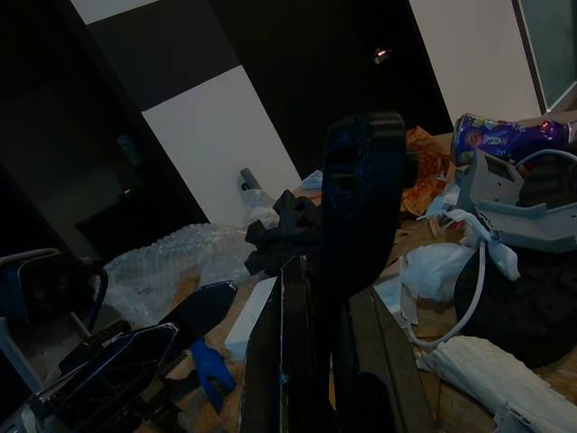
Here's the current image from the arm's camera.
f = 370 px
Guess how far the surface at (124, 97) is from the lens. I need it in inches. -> 35.9 in
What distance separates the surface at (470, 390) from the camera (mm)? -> 197 mm
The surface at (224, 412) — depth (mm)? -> 291 mm
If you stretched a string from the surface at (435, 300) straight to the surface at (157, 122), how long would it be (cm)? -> 86.7 cm
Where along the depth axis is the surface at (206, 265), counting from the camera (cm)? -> 50.3 cm
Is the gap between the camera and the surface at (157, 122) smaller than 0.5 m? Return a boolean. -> False
